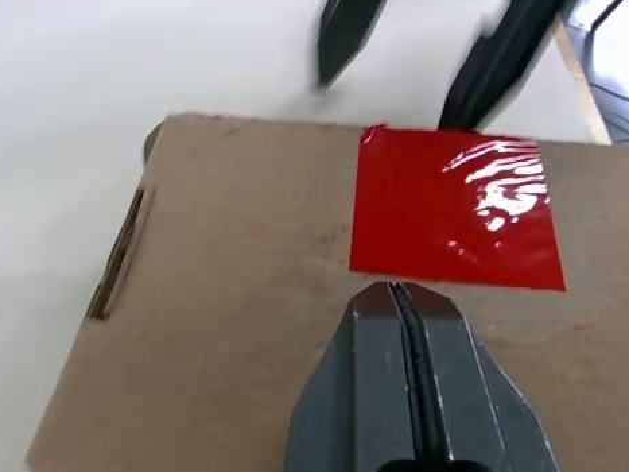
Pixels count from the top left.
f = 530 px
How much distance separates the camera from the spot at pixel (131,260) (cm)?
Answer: 12.5
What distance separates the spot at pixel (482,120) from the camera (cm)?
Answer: 15.3
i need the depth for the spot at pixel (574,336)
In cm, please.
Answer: 10.6
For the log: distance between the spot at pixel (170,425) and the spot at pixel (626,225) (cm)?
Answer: 11.5
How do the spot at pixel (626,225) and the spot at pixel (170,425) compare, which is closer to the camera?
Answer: spot at pixel (170,425)
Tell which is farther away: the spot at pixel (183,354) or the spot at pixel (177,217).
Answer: spot at pixel (177,217)
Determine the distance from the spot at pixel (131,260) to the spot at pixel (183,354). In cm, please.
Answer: 2.9
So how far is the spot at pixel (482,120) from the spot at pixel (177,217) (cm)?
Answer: 9.0
